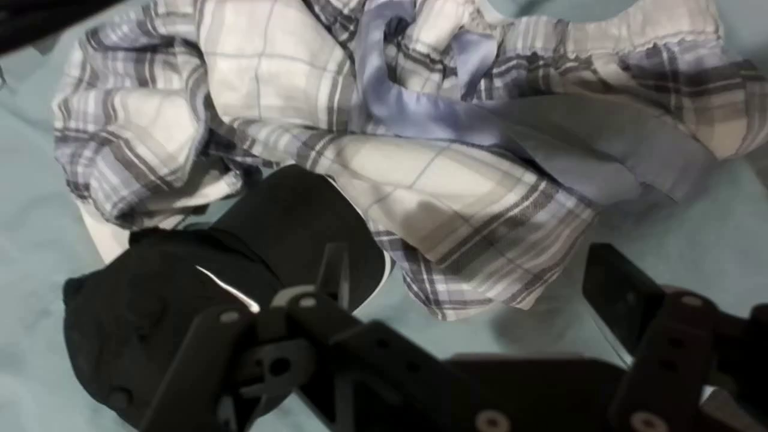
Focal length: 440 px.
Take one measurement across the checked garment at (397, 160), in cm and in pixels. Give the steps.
Actual span ≈ 43.0 cm
Endpoints: (58, 160), (718, 160)
Span in the image = 718 - 58 = 660 px
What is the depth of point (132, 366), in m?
0.311
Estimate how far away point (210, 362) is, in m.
0.091
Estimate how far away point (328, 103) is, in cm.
26.2
